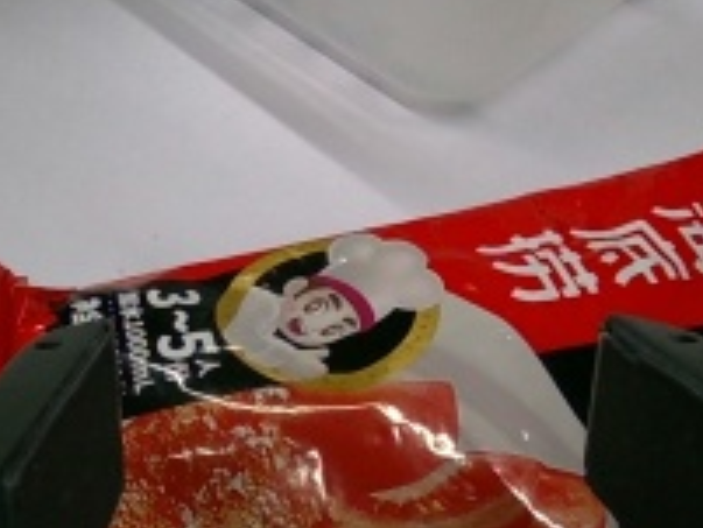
<question>Could you check which is nearer to the camera, the spot at (466,260) or the spot at (232,480)?
1: the spot at (232,480)
2: the spot at (466,260)</question>
<answer>1</answer>
<question>Tell me the distance from the camera to the spot at (162,194).
1: 7.9 inches
2: 11.3 inches
3: 5.6 inches
4: 16.1 inches</question>
<answer>1</answer>
<question>Does the spot at (396,43) or the spot at (78,372) sit farther from the camera?
1: the spot at (78,372)
2: the spot at (396,43)</question>
<answer>2</answer>
<question>Tell me how far into the scene the spot at (295,354) sits, measured from the camera.
1: 9.0 inches
2: 1.5 inches
3: 2.7 inches
4: 4.9 inches</question>
<answer>4</answer>
<question>I want to know how far the spot at (313,463) is from the camera.
1: 4.3 inches
2: 9.1 inches
3: 39.3 inches
4: 18.8 inches</question>
<answer>1</answer>
